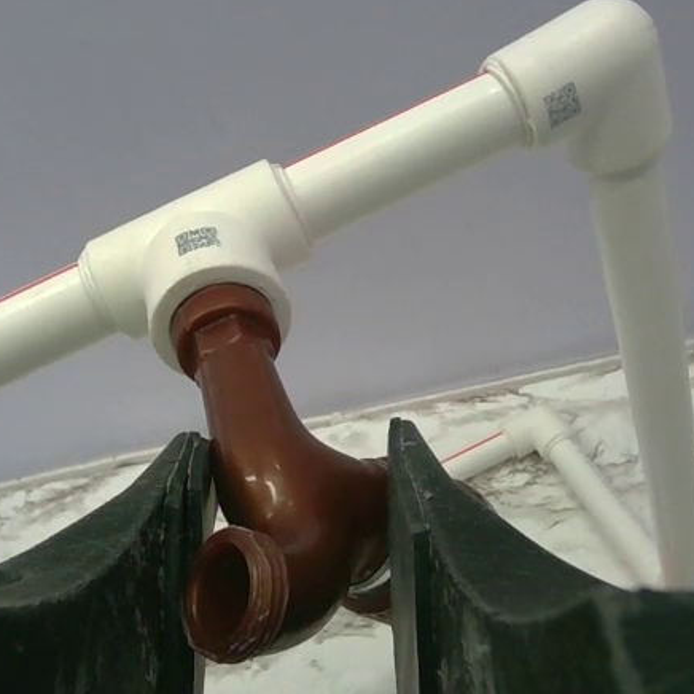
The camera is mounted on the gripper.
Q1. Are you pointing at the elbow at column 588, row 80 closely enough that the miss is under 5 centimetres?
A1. no

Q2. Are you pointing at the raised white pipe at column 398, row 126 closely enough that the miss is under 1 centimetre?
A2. no

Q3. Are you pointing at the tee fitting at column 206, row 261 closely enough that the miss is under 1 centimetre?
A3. no

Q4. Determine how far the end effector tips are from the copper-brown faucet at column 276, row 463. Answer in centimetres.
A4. 1.5 centimetres

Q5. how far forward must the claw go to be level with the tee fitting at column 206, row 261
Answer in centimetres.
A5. 4.8 centimetres

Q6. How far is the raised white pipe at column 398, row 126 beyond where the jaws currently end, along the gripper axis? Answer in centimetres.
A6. 9.8 centimetres

